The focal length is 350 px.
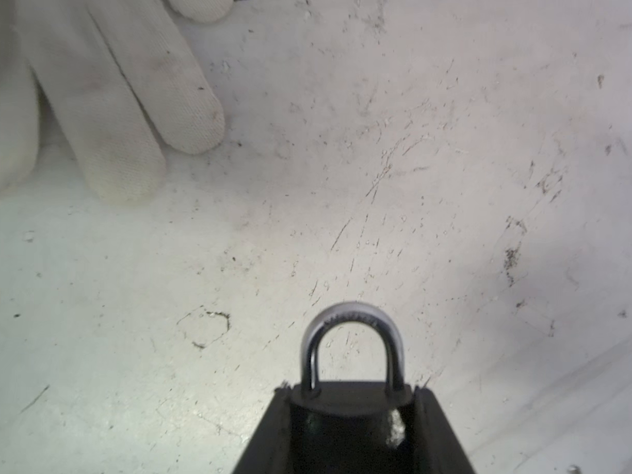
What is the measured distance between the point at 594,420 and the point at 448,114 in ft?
0.973

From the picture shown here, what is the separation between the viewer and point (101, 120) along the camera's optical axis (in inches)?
6.34

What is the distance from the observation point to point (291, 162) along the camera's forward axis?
195 mm

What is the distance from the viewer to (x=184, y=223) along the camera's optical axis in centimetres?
18.3

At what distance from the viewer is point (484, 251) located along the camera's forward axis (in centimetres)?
24.2

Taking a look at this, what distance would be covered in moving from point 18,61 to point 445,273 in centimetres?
24.0

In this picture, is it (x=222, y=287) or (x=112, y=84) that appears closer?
(x=112, y=84)

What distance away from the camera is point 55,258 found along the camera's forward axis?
6.68 inches

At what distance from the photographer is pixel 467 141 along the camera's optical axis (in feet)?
0.749

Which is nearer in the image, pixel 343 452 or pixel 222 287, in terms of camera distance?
pixel 343 452

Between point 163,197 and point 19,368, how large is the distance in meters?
0.089

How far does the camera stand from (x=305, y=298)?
0.206m

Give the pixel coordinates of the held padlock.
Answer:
(352,448)

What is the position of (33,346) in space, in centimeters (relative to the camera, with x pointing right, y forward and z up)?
(-12.2, 17.1, -4.4)

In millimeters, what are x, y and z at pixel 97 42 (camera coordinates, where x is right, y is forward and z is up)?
(-91, 154, 78)

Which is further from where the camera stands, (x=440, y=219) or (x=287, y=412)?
(x=440, y=219)

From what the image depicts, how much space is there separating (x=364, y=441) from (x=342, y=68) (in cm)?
17.7

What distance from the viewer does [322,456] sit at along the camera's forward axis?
0.286 ft
